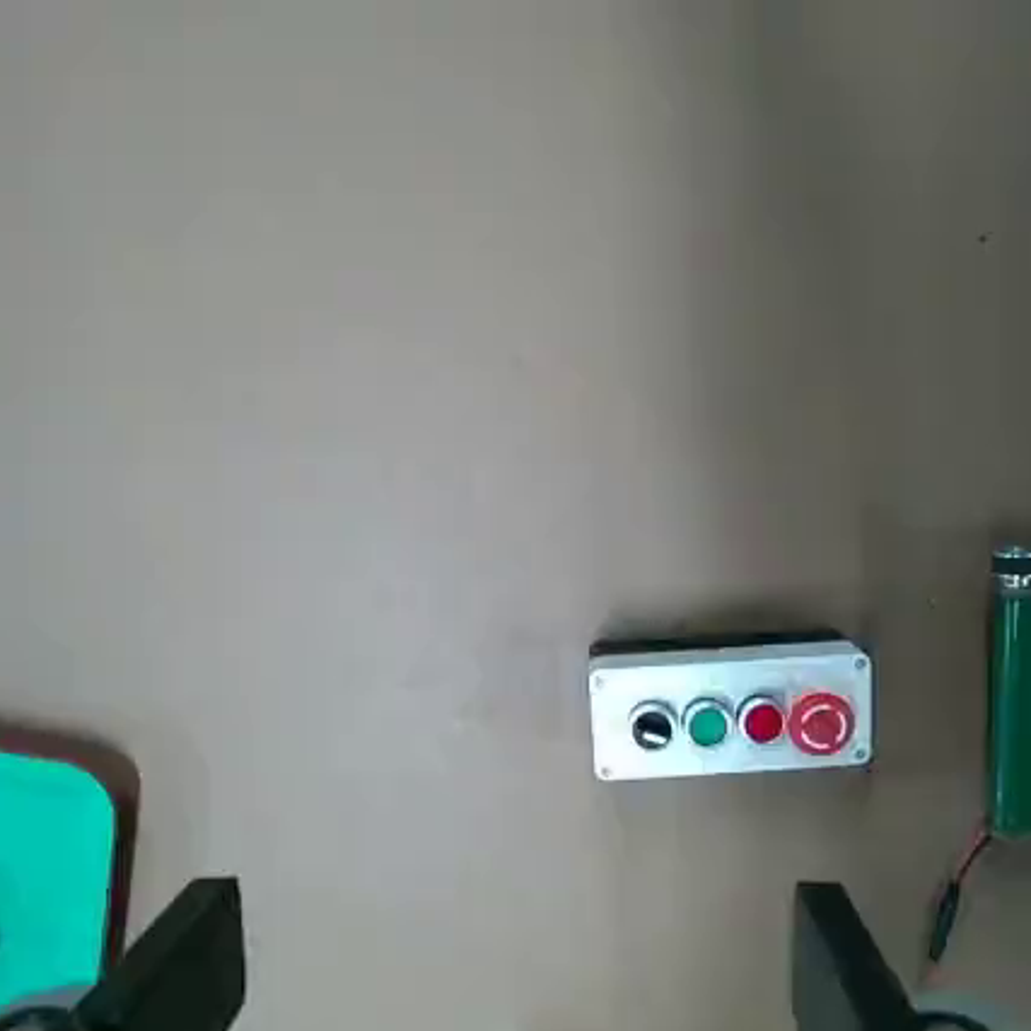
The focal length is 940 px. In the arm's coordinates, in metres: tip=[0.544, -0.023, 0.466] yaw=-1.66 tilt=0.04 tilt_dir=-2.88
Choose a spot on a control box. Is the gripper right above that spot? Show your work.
Control box: pixel (759, 706)
Spot straight below the gripper: (562, 551)
Gap right in the picture ≈ 0.117 m
Gap up in the picture ≈ -0.085 m
Picture right, in the arm's axes = (cos(yaw), sin(yaw)) = (cos(-1.66), sin(-1.66)) = (-0.089, -0.996)
Picture up, in the arm's axes = (-sin(yaw), cos(yaw)) = (0.996, -0.089)
Move = gap right * picture right + gap up * picture up = 0.117 * (-0.089, -0.996) + (-0.085) * (0.996, -0.089) = (-0.095, -0.109) m
Goal = tip + move = (0.544, -0.023) + (-0.095, -0.109) = (0.449, -0.132) m
Length of the move = sqrt((-0.095)^2 + (-0.109)^2) = 0.145 m
Lined up (within 0.02 m)? 0.145 >= 0.02, so no
